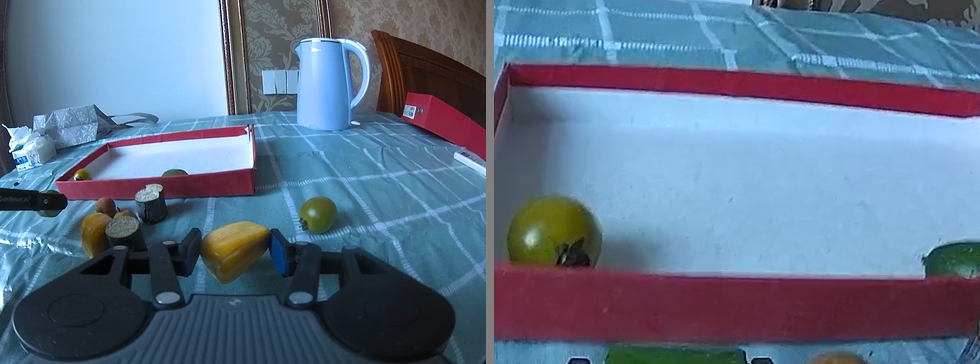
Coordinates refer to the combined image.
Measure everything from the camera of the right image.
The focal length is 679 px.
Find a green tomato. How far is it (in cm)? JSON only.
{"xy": [554, 231], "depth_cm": 23.4}
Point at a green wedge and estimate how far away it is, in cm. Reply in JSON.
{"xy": [974, 260], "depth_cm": 25.3}
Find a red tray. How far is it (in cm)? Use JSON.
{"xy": [805, 308], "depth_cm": 22.7}
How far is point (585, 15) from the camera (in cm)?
57.8
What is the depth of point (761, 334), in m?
0.233
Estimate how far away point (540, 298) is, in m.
0.215
